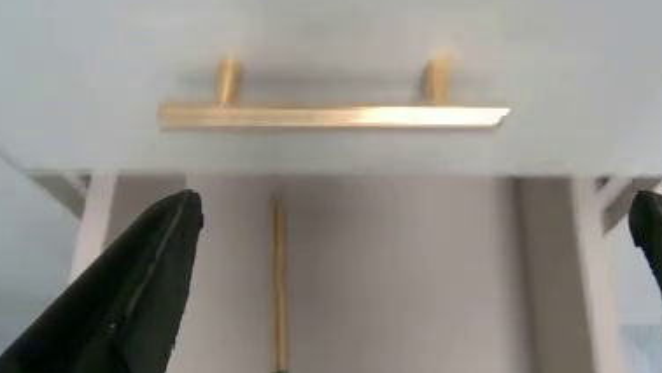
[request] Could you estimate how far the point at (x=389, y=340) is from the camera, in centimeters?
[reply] The point at (x=389, y=340) sits about 50.2 cm away.
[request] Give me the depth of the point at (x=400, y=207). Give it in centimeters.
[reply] Maybe 56.0 cm.
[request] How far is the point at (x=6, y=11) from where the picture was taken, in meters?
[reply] Looks like 0.240 m.
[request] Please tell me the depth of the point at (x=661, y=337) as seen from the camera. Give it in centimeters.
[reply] 82.1 cm from the camera.
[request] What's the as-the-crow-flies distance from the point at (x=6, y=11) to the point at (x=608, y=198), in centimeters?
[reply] I get 38.2 cm.
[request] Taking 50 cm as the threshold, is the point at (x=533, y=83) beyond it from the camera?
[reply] no
